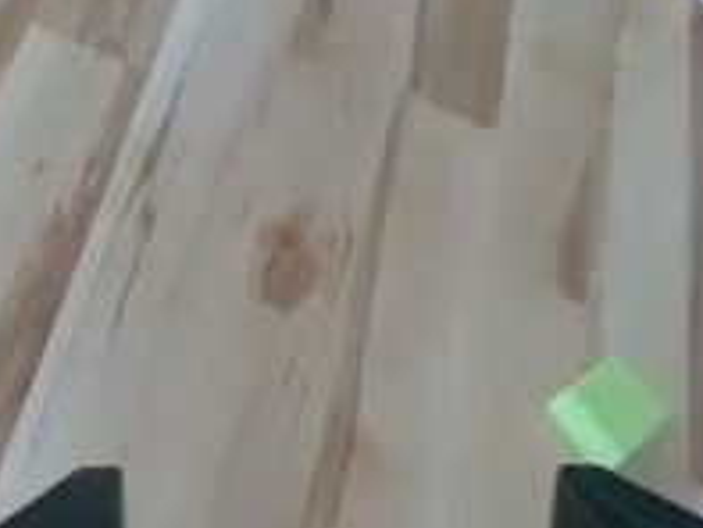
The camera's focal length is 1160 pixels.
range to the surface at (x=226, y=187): 389 millimeters
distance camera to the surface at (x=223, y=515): 326 millimeters
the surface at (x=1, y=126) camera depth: 364 millimeters
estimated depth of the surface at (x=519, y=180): 449 millimeters
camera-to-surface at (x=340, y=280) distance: 388 millimeters
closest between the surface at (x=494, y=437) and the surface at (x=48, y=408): The surface at (x=48, y=408)
